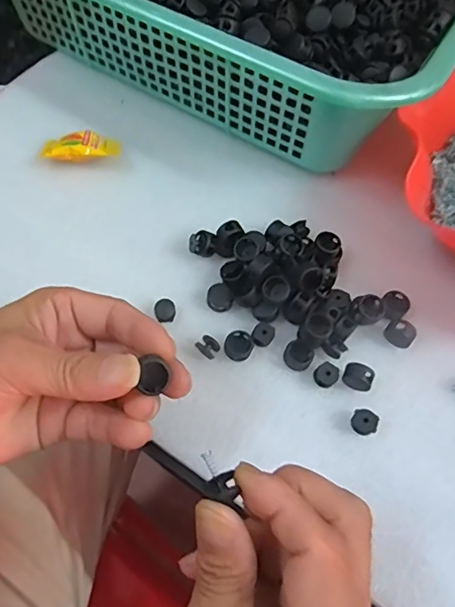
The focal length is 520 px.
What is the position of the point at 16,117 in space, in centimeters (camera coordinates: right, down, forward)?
(-16.8, -14.8, 39.1)

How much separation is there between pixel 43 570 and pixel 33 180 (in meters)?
0.305

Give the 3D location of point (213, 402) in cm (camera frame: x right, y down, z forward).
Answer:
(-0.9, 5.8, 31.2)

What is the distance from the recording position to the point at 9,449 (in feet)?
0.854

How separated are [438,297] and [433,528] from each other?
14.0 cm

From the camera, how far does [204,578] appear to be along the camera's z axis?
0.684 ft

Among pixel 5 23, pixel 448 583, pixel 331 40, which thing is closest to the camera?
pixel 448 583

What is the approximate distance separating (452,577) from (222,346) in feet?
0.536

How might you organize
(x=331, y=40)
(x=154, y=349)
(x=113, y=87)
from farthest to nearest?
(x=113, y=87), (x=331, y=40), (x=154, y=349)

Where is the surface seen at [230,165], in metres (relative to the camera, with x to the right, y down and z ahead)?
(0.002, -0.106, 0.395)

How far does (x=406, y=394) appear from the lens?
12.77 inches

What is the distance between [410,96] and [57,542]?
41.9 centimetres

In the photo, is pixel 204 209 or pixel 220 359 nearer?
pixel 220 359

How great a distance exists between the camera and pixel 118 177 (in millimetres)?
384

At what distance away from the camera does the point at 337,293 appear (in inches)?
13.35

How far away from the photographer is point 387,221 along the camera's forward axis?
1.240 feet

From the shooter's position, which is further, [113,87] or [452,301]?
[113,87]

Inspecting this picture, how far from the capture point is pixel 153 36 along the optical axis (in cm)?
35.2

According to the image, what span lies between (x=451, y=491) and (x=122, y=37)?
36.5 centimetres

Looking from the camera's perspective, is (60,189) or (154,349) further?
(60,189)

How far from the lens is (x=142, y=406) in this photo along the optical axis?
0.234 metres

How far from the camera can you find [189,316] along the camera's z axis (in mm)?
333

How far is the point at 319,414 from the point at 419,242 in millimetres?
144
